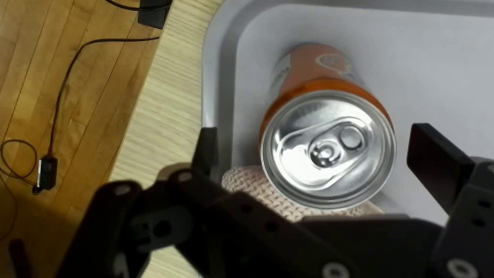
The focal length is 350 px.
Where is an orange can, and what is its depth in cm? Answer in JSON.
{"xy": [329, 146], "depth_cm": 14.3}
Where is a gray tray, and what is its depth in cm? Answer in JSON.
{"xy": [445, 40], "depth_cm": 22.2}
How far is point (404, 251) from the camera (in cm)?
8.3
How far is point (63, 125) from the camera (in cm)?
113.0
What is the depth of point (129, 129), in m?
0.273
